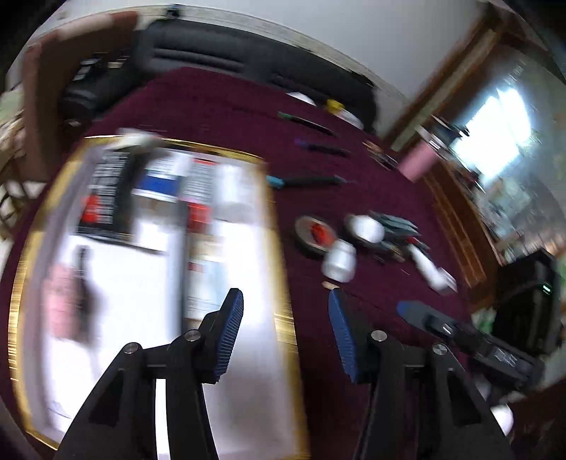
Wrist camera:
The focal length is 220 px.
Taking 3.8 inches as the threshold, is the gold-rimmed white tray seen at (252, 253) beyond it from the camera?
Yes
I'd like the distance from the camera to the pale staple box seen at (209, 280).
I'd say 7.5 inches.
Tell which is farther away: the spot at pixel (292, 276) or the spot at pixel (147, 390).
The spot at pixel (292, 276) is farther.
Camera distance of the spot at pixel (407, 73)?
Maybe 46.6 inches.
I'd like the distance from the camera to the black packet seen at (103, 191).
About 5.6 inches from the camera.
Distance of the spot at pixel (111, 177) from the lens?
Looks like 5.7 inches.
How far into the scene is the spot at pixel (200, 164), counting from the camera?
8.6 inches or so.
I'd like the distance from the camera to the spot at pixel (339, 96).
Maybe 49.2 inches.
